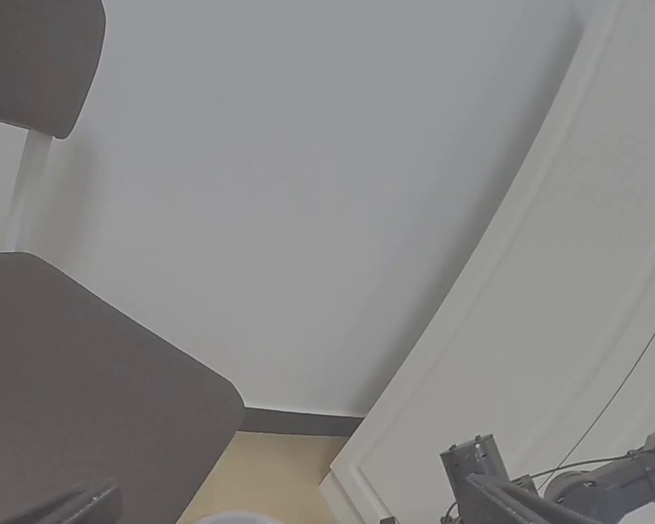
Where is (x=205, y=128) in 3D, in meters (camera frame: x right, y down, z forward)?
(-0.214, -0.243, 0.637)

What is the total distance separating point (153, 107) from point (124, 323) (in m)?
0.391

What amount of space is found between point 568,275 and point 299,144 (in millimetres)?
569

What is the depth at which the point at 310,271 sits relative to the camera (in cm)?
87.5

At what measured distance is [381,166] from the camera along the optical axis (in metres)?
0.852

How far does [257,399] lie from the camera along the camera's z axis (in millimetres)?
960

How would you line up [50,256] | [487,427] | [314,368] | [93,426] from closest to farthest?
1. [93,426]
2. [50,256]
3. [487,427]
4. [314,368]

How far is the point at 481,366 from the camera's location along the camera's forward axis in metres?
0.709

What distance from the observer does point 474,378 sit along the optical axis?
0.710 m

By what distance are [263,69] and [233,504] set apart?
0.900 meters

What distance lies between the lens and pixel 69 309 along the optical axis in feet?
1.132

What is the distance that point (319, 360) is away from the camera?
100.9 cm

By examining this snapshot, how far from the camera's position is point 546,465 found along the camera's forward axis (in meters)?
0.543

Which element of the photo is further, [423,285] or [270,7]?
[423,285]

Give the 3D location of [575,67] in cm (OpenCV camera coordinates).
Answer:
(55.9, -44.2, 72.4)

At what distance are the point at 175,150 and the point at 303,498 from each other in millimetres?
863

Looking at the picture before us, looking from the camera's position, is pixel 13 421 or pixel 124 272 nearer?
pixel 13 421

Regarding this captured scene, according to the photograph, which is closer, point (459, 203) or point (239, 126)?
point (239, 126)

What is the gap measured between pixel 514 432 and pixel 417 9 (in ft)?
2.843

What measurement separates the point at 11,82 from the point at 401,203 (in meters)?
0.809

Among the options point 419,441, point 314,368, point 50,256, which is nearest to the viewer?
point 50,256

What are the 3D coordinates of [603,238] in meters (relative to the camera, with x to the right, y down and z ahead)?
(0.500, -0.052, 0.605)

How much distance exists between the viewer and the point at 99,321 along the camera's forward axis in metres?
0.362
